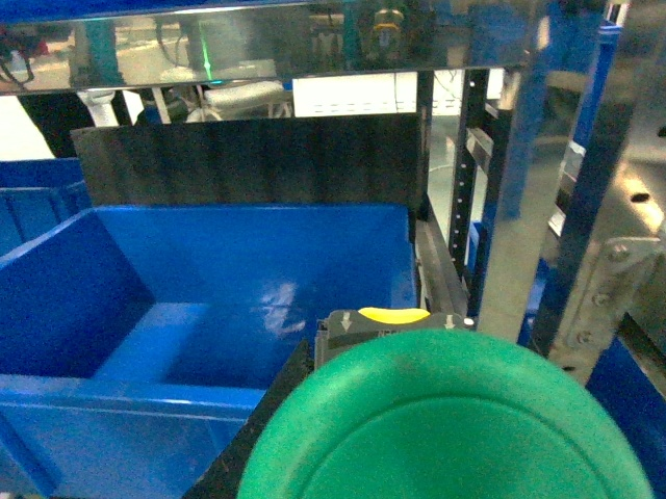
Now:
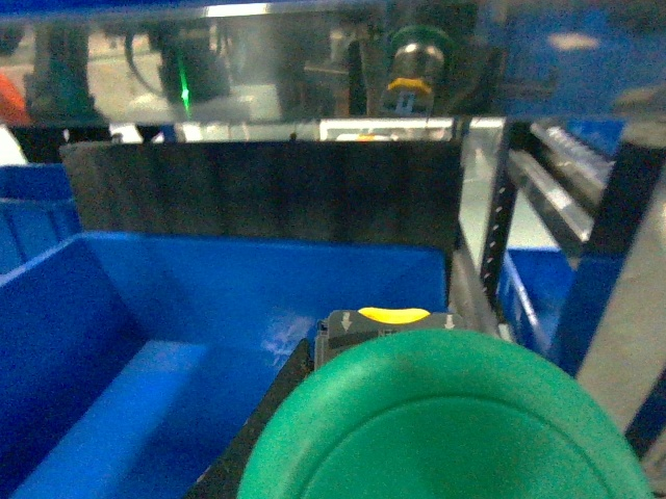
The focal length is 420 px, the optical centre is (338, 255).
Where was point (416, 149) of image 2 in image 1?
[382, 120]
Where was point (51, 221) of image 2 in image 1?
[51, 206]
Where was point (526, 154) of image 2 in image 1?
[478, 130]
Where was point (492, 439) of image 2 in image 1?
on the gripper
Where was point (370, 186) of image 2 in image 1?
[344, 154]
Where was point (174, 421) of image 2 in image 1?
[184, 362]
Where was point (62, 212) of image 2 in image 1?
[63, 197]
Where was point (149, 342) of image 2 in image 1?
[156, 304]
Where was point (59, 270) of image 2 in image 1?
[76, 239]
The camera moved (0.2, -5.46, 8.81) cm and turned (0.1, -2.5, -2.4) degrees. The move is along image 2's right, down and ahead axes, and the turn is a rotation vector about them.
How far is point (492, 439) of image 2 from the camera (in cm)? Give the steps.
In image 1: it moves with the camera, so can't triangulate
Depth ≈ 7.4 cm
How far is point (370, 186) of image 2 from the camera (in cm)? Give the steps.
In image 1: (344, 154)
Lens distortion: small
Corrected for the turn = (344, 154) rotated by (-0.1, 2.5, 2.4) degrees = (367, 155)
Disparity in y = 155 - 186 = -31 px
Pixels from centre = 155 - 255 = -100 px
Depth = (focal length * move down - pixels from centre * move ahead) / disparity = (420 * (-5.46) - (-100) * 8.81) / (-31) = (-2293.2 - (-881)) / (-31) = -1412.2 / (-31) = 45.6 cm
